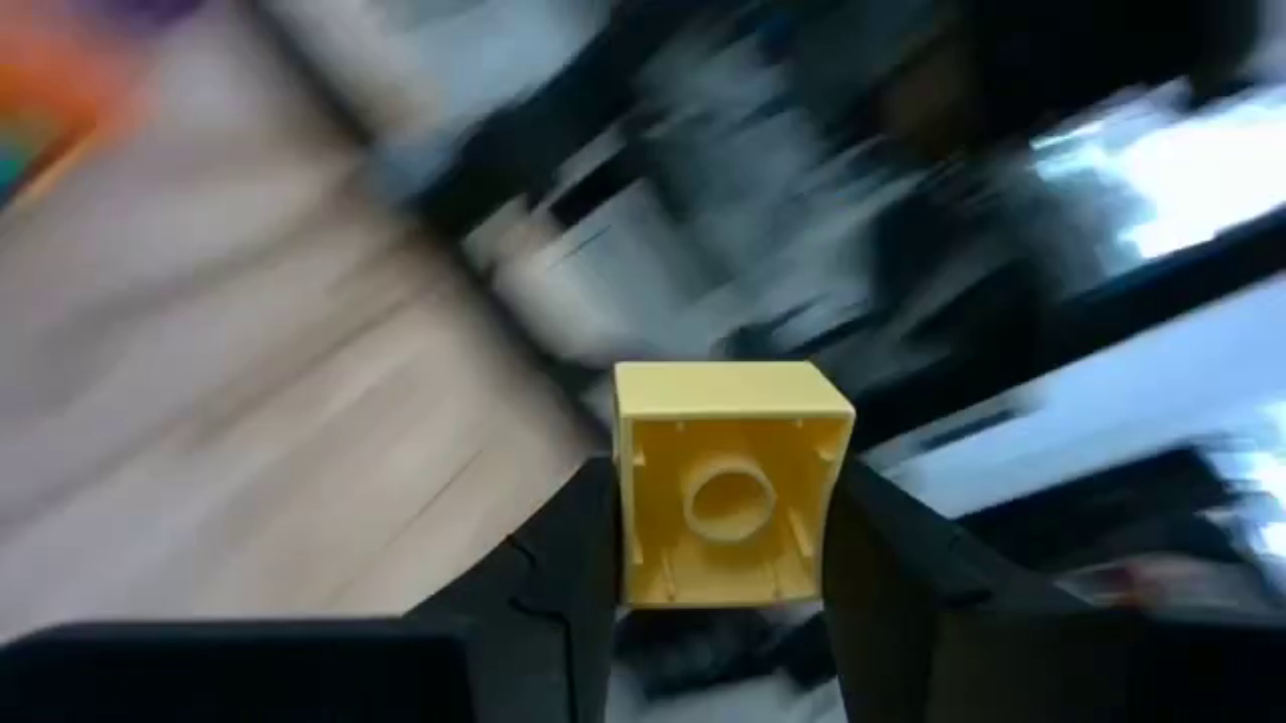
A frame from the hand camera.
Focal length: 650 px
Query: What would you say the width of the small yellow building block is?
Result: 0.030 m.
